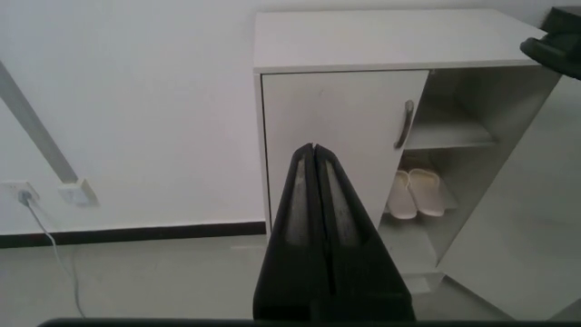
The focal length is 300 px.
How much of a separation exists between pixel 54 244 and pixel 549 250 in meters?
1.39

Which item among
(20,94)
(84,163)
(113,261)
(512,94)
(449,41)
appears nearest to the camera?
(449,41)

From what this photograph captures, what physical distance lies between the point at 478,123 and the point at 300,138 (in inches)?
17.67

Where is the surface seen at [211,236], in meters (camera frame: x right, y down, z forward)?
(-0.274, 0.246, 1.053)

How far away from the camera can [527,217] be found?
59.8 cm

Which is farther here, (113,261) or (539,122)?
(113,261)

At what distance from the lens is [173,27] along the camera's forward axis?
0.61 m

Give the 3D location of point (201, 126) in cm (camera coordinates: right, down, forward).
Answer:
(-22.2, -10.3, 76.3)

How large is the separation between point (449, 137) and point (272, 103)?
41.3 cm

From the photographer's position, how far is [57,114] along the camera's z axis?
715mm

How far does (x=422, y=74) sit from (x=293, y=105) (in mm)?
188

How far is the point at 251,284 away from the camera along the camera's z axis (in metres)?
0.95

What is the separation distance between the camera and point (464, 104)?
713 mm

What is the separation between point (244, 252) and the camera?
1.02 metres

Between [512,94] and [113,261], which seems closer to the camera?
[512,94]

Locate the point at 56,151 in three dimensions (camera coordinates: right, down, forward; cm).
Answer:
(-60.7, -4.1, 77.7)

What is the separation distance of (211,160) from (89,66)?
13.88 inches

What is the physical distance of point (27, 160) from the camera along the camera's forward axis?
0.80 metres

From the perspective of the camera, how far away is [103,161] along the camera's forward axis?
0.81m

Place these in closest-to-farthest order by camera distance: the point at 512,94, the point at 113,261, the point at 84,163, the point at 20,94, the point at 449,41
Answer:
1. the point at 449,41
2. the point at 512,94
3. the point at 20,94
4. the point at 84,163
5. the point at 113,261

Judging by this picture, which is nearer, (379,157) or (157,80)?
(379,157)

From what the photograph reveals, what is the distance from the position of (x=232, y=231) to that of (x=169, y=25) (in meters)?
0.68

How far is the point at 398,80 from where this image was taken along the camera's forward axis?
42.1 centimetres
